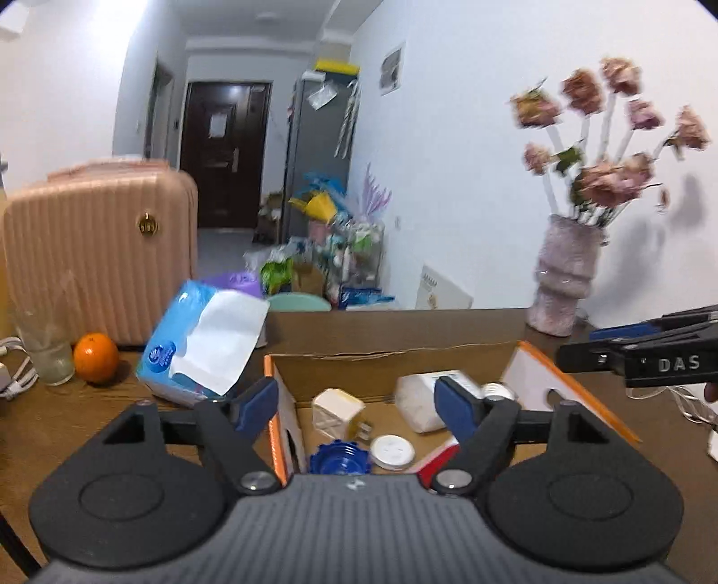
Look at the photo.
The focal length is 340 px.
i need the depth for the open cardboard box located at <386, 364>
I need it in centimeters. 36.1 cm.
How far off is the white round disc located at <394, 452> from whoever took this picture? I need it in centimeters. 29.6 cm.
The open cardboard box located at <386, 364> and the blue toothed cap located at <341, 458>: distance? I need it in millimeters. 122 mm.
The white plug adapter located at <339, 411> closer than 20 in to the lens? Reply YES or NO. YES.
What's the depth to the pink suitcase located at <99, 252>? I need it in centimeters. 32.1 cm.
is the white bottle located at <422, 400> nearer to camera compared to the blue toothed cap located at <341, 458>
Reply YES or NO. NO.
